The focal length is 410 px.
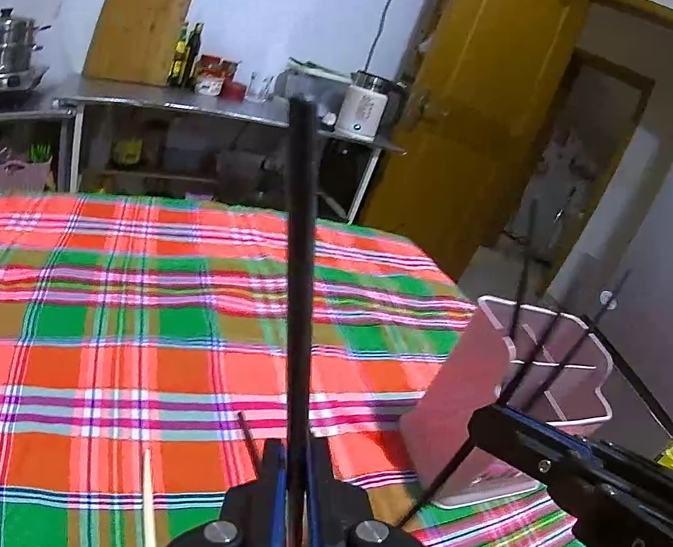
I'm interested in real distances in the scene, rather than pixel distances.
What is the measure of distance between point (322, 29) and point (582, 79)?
258.7cm

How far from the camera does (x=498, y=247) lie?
348.3 cm

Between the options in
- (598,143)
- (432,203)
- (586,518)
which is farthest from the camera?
(598,143)

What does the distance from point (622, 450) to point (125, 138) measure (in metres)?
1.557

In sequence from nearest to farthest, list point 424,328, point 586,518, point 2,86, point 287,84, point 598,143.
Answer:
point 586,518, point 424,328, point 2,86, point 287,84, point 598,143

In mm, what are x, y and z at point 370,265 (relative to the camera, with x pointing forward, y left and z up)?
(584, -48, 11)

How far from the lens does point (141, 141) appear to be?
1.333 meters

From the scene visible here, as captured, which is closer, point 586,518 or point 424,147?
point 586,518

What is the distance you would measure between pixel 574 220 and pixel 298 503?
4.157 m

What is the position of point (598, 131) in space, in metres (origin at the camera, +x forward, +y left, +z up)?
(2.853, -2.222, 1.297)

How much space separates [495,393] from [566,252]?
3.106m

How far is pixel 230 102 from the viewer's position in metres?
1.301

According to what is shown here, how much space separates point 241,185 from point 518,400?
55.24 inches

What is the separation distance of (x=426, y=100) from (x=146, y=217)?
4.270 feet

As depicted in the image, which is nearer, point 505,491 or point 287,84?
point 505,491

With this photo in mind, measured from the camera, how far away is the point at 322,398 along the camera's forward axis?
0.334 m

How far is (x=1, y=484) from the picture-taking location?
16.2 centimetres

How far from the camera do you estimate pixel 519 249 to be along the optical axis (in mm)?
3544

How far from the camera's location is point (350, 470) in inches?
11.12

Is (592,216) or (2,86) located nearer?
(2,86)

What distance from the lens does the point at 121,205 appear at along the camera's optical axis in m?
0.506

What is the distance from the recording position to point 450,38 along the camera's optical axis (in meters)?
1.364

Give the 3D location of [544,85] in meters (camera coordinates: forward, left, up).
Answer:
(1.677, -1.013, 0.945)
